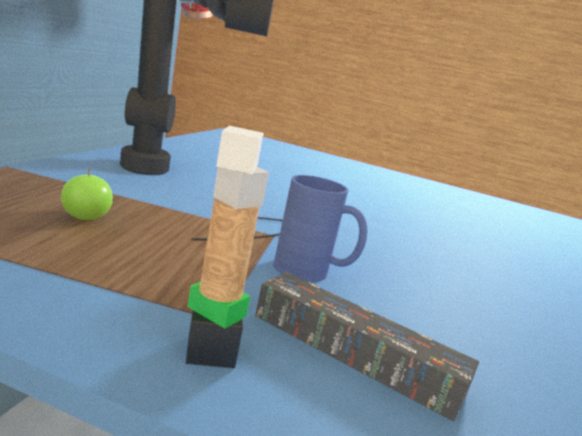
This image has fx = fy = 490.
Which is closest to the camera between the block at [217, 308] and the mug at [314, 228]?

block

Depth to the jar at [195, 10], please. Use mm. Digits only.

1072

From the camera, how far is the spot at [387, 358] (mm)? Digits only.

417

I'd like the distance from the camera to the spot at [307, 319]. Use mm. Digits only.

453

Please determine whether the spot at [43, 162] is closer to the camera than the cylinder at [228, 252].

Nope.

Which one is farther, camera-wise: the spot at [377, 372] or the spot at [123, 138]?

spot at [123, 138]

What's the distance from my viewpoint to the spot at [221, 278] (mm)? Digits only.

373

